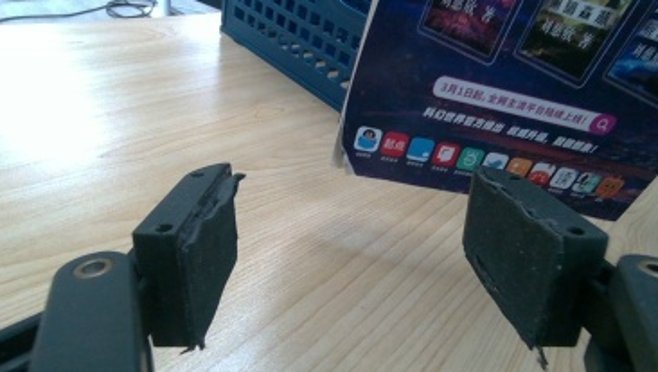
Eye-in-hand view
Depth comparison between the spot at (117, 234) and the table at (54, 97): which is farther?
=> The table at (54, 97)
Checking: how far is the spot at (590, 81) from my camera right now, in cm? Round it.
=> Approx. 19 cm
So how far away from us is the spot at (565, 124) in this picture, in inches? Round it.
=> Approx. 8 in
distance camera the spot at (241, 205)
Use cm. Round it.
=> Approx. 25 cm
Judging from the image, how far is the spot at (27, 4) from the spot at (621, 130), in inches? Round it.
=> Approx. 84 in
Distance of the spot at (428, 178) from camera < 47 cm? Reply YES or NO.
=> YES
